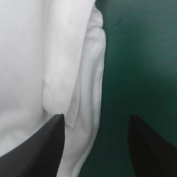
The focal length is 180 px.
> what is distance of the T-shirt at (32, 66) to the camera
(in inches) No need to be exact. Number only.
5
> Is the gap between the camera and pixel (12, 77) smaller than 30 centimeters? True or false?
true
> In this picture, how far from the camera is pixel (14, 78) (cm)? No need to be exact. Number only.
13
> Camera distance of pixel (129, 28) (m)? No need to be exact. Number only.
0.13
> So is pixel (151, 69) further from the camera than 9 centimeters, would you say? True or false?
true
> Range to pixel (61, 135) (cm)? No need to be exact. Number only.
11
